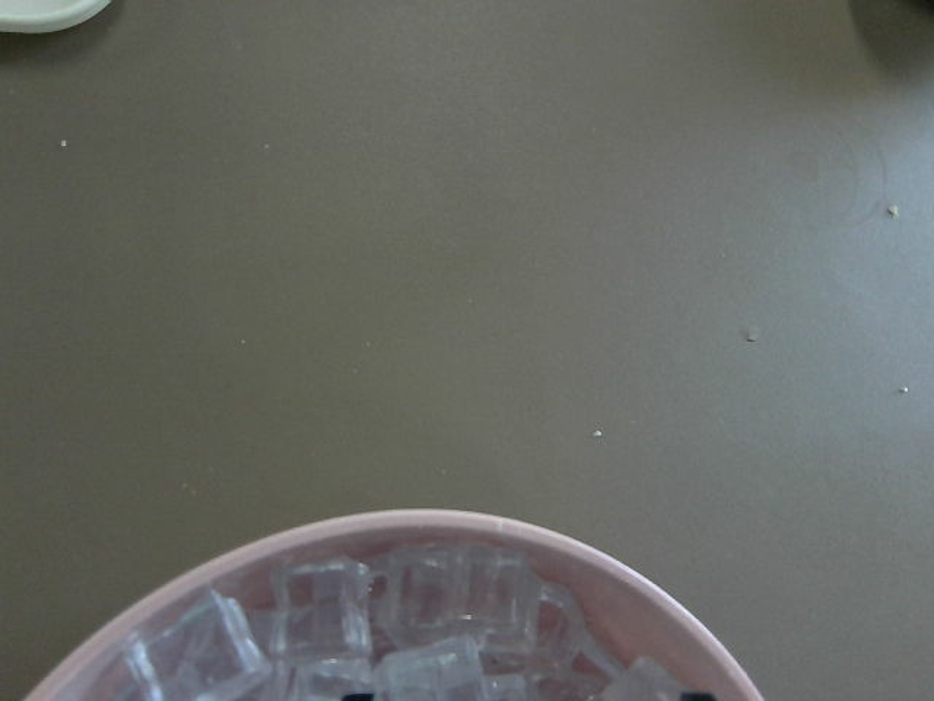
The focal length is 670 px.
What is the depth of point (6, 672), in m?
0.213
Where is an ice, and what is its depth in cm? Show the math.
Pixel: (323, 624)
Opposite edges: (318, 563), (322, 658)
Size in pixels = sqrt((322 - 318)^2 + (658 - 563)^2) = 95 px
True size: about 2.4 cm
Distance from the camera = focal length * true size / size in pixels = 670 * 2.4 / 95 = 16.9 cm
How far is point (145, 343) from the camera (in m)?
0.239
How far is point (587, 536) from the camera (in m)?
0.257
